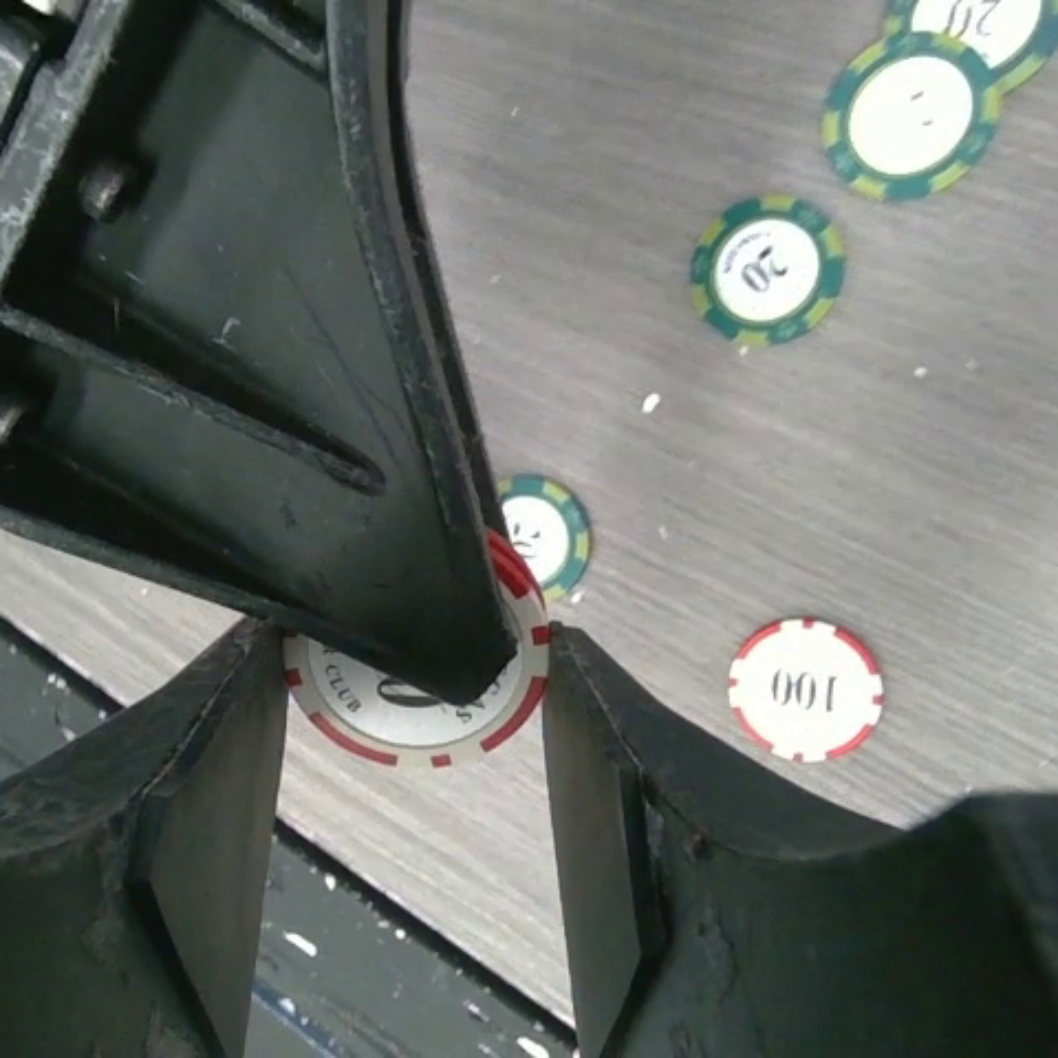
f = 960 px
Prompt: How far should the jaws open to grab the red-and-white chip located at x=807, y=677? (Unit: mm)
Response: 40 mm.

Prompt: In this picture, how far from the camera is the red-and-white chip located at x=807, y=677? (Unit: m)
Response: 0.263 m.

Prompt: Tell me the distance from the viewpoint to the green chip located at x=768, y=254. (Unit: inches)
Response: 10.1 in.

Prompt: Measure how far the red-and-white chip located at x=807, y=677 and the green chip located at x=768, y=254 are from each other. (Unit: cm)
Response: 11.6 cm.

